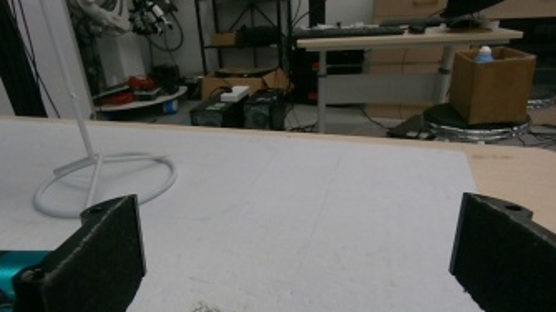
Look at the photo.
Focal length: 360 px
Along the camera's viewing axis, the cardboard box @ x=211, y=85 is 270.3 cm out.
